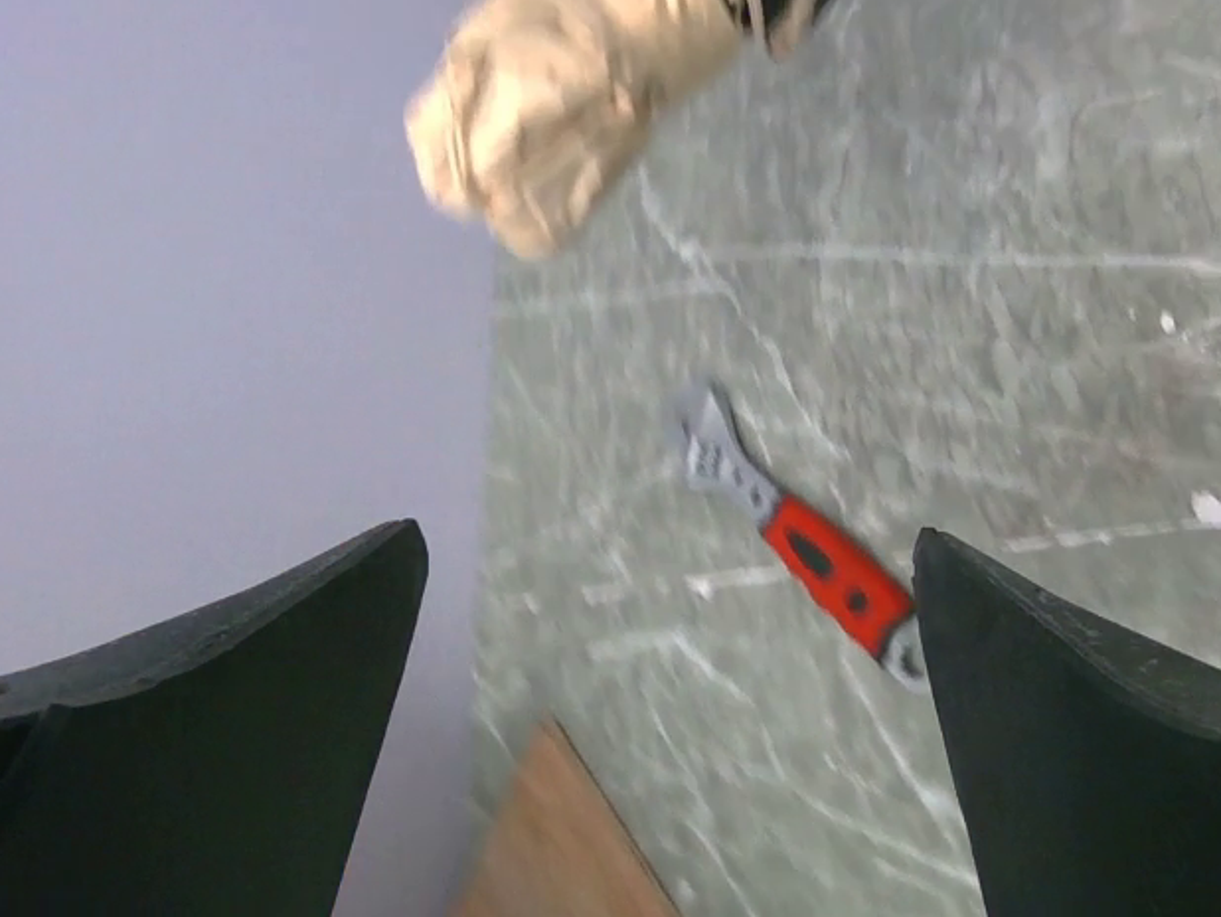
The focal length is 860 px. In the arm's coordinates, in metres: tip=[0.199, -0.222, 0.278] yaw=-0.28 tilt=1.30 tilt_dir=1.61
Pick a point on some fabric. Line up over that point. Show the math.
Fabric: pixel (589, 46)
Going straight down, the gripper lands at: (1210, 623)
Offset right in the picture: about -0.075 m
Offset up in the picture: about 0.168 m
Picture right, in the arm's axes = (cos(yaw), sin(yaw)) = (cos(-0.28), sin(-0.28)) = (0.961, -0.276)
Picture up, in the arm's axes = (-sin(yaw), cos(yaw)) = (0.276, 0.961)
Move = offset right * picture right + offset up * picture up = -0.075 * (0.961, -0.276) + 0.168 * (0.276, 0.961) = (-0.026, 0.182) m
New position = tip + move = (0.199, -0.222) + (-0.026, 0.182) = (0.173, -0.040) m
Distance to move = sqrt((-0.026)^2 + 0.182^2) = 0.184 m
Lined up already (within 0.02 m)? 0.184 >= 0.02, so no
